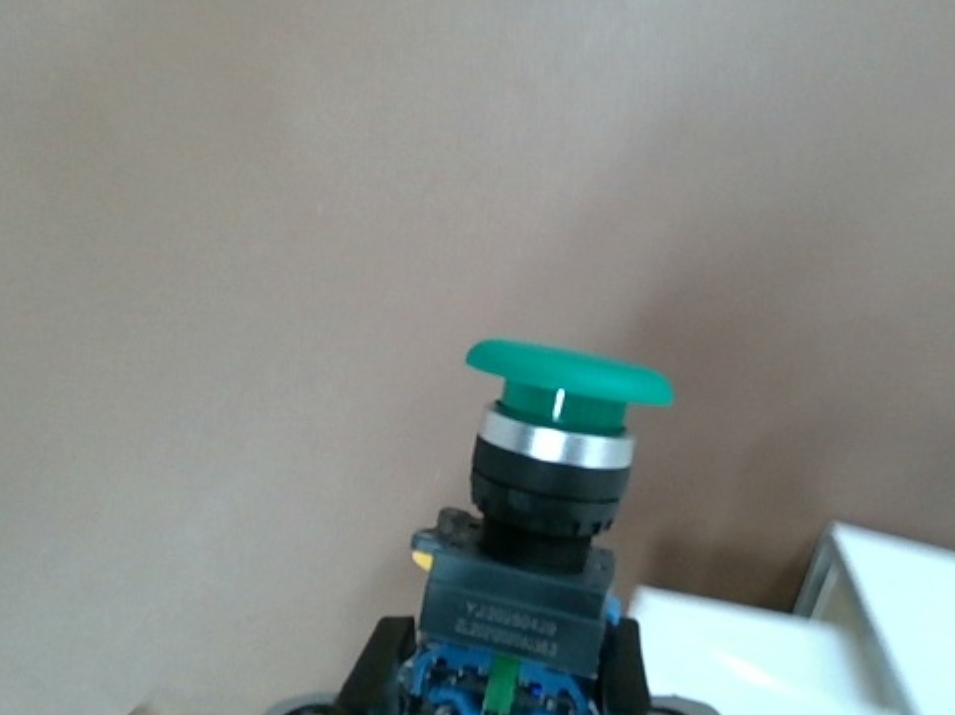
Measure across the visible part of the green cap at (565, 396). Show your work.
True size: about 1.4 cm
Endpoints: (560, 426), (574, 351)
Apparent size = sqrt((574 - 560)^2 + (426 - 351)^2) = 76 px
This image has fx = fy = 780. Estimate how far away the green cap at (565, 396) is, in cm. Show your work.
Distance = focal length * true size / apparent size = 780 * 1.4 / 76 = 14.4 cm
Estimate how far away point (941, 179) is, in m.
0.380
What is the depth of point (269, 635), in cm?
51.6
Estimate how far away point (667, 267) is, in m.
0.408
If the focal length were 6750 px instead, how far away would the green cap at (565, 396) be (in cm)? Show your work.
Distance = focal length * true size / apparent size = 6750 * 1.4 / 76 = 124.3 cm
